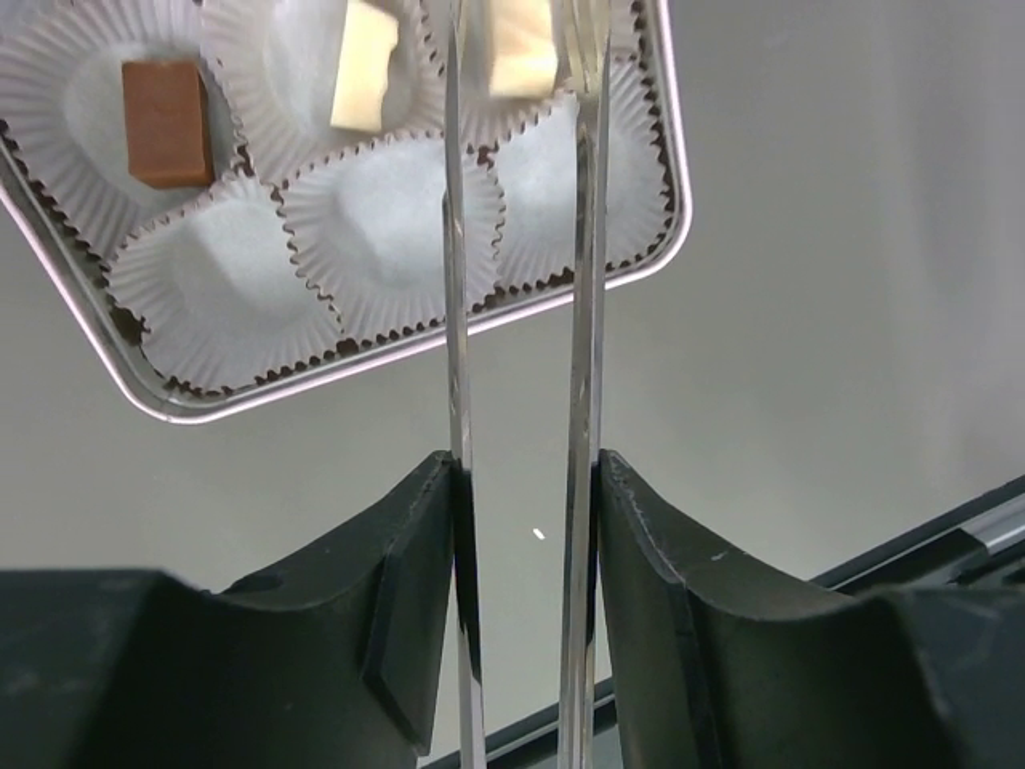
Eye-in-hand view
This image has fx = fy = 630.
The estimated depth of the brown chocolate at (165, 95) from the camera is 17.8 cm.
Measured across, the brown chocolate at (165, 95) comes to 2.2 cm.
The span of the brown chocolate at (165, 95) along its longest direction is 3.4 cm.
